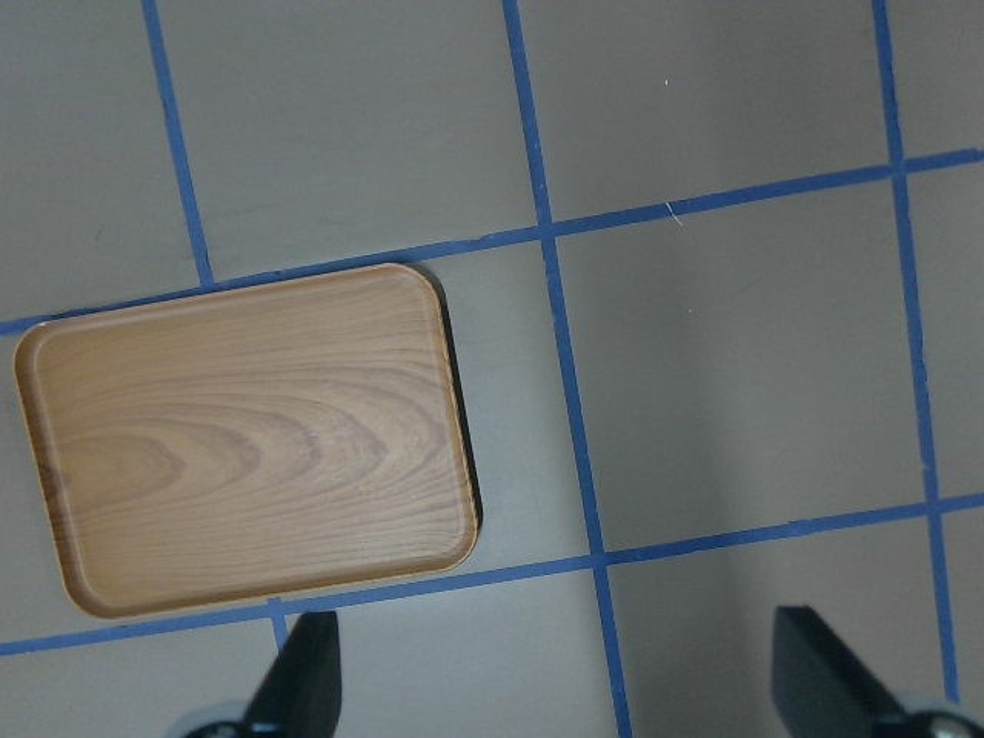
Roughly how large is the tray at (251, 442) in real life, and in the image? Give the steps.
Actual size ≈ 31.1 cm
Edge pixels: (41, 480), (459, 409)
Size in pixels = √((459 - 41)² + (480 - 409)²) = 424 px
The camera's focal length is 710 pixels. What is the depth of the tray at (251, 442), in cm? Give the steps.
Depth = focal length × actual size / size in pixels = 710 × 31.1 / 424 = 52.1 cm
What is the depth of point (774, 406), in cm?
50.2
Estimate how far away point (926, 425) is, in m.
0.50
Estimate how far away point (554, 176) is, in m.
0.49
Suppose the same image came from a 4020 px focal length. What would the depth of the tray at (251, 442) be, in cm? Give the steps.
Depth = focal length × actual size / size in pixels = 4020 × 31.1 / 424 = 294.9 cm
